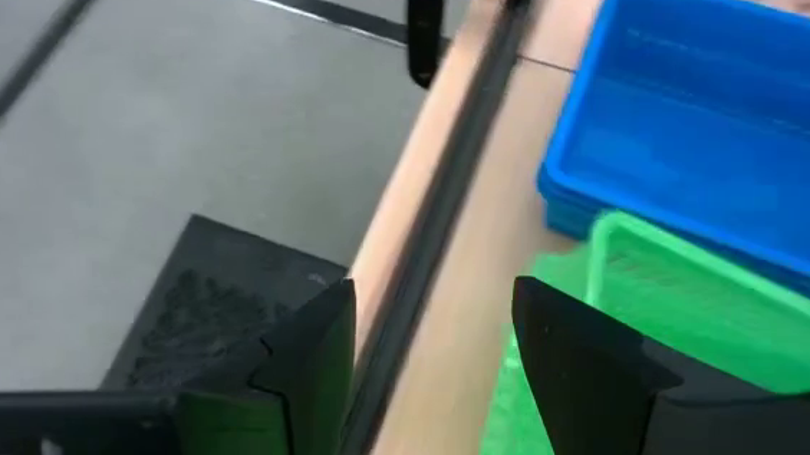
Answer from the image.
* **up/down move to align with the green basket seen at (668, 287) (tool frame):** down 2.7 cm
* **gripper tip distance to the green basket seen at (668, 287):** 11.1 cm
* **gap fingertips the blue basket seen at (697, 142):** 20.4 cm
